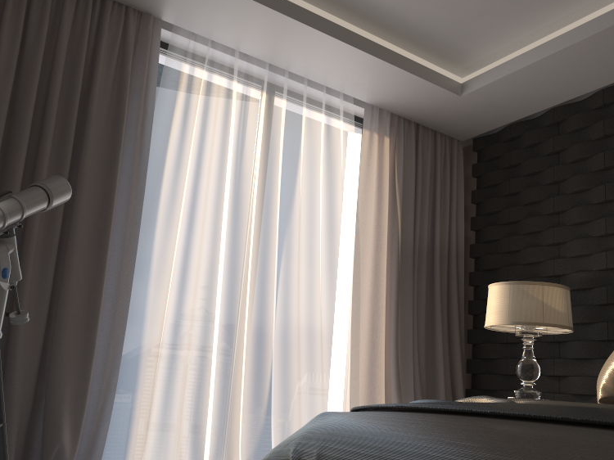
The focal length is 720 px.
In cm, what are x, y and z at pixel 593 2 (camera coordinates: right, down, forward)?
(150, -119, 362)

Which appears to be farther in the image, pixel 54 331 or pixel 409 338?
pixel 409 338

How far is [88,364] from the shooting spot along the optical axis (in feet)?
10.9

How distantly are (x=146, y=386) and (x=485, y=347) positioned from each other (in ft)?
7.39

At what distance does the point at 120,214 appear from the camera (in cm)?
361

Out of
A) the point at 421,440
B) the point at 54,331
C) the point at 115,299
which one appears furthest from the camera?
the point at 115,299

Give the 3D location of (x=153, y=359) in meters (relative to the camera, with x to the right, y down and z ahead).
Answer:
(-0.76, 0.64, 3.67)

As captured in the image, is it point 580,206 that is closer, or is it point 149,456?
point 149,456

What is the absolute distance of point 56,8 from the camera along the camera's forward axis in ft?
11.9

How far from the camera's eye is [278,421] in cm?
416

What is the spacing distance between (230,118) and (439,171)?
5.60ft

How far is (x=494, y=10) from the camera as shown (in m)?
3.80

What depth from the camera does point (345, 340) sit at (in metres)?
4.46

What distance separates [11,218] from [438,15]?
2451 mm

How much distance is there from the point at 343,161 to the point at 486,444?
3.17 m

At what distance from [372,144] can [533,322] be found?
172cm

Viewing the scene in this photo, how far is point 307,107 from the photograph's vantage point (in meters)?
4.54

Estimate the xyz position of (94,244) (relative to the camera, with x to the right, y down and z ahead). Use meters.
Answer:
(-0.99, 0.06, 3.48)

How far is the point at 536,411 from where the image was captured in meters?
1.80

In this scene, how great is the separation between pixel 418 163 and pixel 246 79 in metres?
1.42

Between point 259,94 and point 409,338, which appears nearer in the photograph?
point 259,94

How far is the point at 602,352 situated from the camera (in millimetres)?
3920

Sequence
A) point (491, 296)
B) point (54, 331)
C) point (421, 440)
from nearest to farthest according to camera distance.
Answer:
point (421, 440) → point (54, 331) → point (491, 296)
